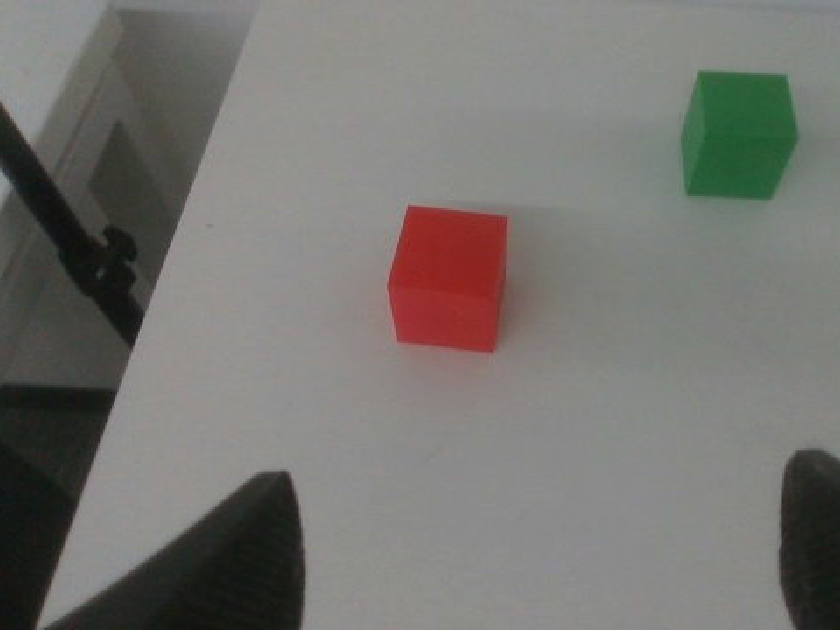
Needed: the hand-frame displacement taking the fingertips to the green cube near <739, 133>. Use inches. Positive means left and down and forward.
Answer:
-4.5, -0.4, 13.2
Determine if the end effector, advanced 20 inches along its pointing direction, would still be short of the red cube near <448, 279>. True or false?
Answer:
false
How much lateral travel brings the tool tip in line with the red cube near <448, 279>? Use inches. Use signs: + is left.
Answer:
1.5
